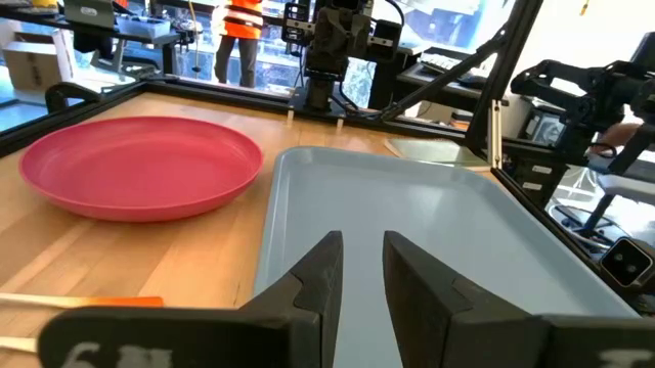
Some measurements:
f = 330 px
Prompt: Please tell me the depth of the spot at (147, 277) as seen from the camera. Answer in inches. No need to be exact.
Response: Approx. 11 in

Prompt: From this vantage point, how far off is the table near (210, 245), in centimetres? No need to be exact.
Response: Approx. 32 cm

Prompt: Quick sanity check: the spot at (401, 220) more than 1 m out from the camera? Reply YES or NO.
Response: NO

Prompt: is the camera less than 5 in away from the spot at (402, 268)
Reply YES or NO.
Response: YES

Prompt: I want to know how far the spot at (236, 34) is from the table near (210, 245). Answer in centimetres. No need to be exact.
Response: Approx. 314 cm

